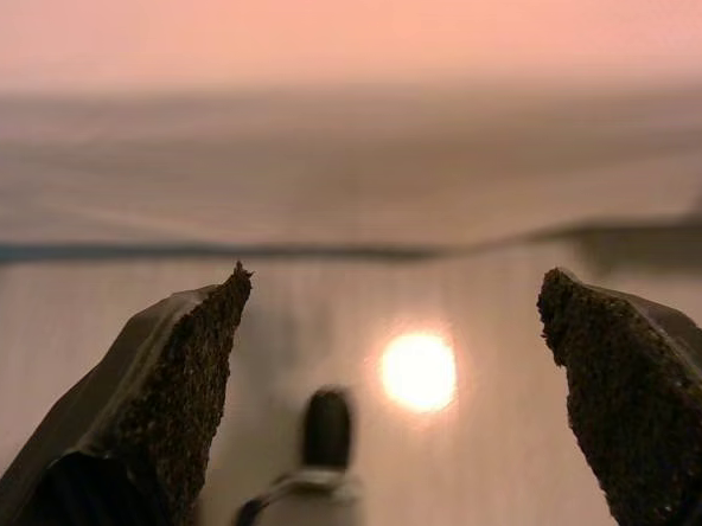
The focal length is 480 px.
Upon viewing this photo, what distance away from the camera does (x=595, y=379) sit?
0.086 meters

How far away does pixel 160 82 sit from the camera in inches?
9.95

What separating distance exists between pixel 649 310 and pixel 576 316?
0.053ft

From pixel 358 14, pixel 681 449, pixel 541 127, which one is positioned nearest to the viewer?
pixel 681 449

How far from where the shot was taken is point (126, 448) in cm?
6.1

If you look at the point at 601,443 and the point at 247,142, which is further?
the point at 247,142

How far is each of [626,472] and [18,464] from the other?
0.288 feet

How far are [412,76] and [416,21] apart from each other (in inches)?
1.33

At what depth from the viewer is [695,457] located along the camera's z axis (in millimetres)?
62

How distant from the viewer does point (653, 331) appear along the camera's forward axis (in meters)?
0.073

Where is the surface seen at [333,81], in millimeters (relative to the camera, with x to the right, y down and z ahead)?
(-9, -98, 255)

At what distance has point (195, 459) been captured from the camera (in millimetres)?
79

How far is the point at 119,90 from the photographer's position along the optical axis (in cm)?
25.7

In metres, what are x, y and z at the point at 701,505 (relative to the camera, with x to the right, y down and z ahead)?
(0.046, 0.031, 0.064)

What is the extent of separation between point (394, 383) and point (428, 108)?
0.446 metres

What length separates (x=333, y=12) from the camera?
0.221 metres

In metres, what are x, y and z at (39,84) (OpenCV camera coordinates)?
(-0.166, -0.095, 0.252)

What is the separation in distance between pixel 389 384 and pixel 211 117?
0.464m

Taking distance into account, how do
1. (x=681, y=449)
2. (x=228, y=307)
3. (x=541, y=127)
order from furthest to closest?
(x=541, y=127), (x=228, y=307), (x=681, y=449)

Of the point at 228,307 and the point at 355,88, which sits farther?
the point at 355,88

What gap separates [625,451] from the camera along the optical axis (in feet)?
0.253
